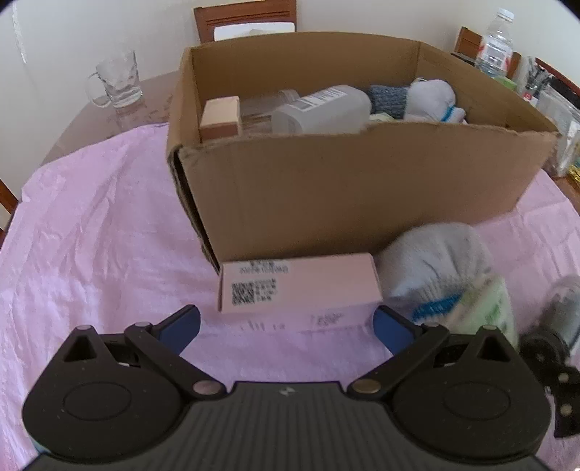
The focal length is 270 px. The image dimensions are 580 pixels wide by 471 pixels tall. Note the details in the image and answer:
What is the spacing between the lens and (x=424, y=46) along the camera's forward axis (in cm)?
24.8

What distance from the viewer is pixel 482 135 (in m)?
0.102

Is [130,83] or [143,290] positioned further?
[130,83]

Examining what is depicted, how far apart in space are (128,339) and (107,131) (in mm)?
388

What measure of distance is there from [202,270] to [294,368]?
87 mm

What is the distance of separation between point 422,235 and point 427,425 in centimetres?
12.1

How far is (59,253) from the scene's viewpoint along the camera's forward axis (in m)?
0.177

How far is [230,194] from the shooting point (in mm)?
100

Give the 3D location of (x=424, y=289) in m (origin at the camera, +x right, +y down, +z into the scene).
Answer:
(0.074, 0.029, 0.134)

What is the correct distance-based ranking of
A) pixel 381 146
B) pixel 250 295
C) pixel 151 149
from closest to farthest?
1. pixel 381 146
2. pixel 250 295
3. pixel 151 149

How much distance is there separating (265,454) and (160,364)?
0.044 meters

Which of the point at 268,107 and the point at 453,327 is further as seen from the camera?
the point at 268,107

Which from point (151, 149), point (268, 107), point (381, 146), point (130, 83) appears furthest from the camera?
point (130, 83)

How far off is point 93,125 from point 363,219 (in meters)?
0.474

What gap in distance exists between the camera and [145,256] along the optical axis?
17.9 centimetres

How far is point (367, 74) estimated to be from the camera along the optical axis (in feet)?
0.912

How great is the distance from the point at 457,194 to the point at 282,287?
0.383 ft

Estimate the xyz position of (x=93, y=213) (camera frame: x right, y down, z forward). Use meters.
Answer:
(-0.187, -0.023, 0.207)

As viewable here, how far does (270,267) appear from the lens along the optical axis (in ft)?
0.431

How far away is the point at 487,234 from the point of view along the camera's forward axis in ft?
0.627

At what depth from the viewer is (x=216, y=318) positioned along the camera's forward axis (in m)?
0.153

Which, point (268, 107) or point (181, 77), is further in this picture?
point (268, 107)

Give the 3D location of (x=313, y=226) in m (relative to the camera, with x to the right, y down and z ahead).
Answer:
(0.011, -0.004, 0.128)
